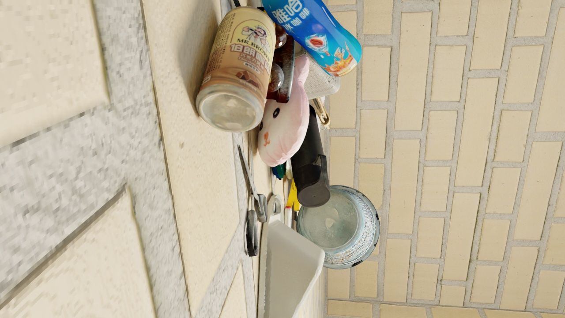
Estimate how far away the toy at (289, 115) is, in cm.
57.7
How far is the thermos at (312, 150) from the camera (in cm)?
78.2
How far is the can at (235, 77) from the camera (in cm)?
37.4
